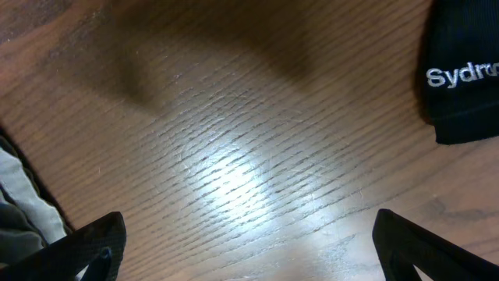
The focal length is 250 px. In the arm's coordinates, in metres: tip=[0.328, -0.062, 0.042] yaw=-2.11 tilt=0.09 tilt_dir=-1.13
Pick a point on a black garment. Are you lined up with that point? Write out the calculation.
Black garment: at (460, 65)
Spot straight below the gripper: (242, 167)
Gap right in the picture ≈ 0.106 m
Gap up in the picture ≈ 0.058 m
Picture right, in the arm's axes = (cos(yaw), sin(yaw)) = (cos(-2.11), sin(-2.11)) = (-0.513, -0.858)
Picture up, in the arm's axes = (-sin(yaw), cos(yaw)) = (0.858, -0.513)
Move = gap right × picture right + gap up × picture up = 0.106 × (-0.513, -0.858) + 0.058 × (0.858, -0.513) = (-0.005, -0.121) m
New position = tip + move = (0.328, -0.062) + (-0.005, -0.121) = (0.323, -0.183) m
Distance to move = √((-0.005)² + (-0.121)²) = 0.121 m
Lined up (within 0.02 m)? 0.121 ≥ 0.02, so no
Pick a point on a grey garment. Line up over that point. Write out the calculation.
Grey garment: at (19, 242)
Spot straight below the gripper: (242, 167)
Gap right in the picture ≈ -0.136 m
Gap up in the picture ≈ -0.047 m
Picture right, in the arm's axes = (cos(yaw), sin(yaw)) = (cos(-2.11), sin(-2.11)) = (-0.513, -0.858)
Picture up, in the arm's axes = (-sin(yaw), cos(yaw)) = (0.858, -0.513)
Move = gap right × picture right + gap up × picture up = -0.136 × (-0.513, -0.858) + (-0.047) × (0.858, -0.513) = (0.029, 0.141) m
New position = tip + move = (0.328, -0.062) + (0.029, 0.141) = (0.357, 0.079) m
Distance to move = √(0.029² + 0.141²) = 0.144 m
Already lined up (within 0.02 m)? 0.144 ≥ 0.02, so no
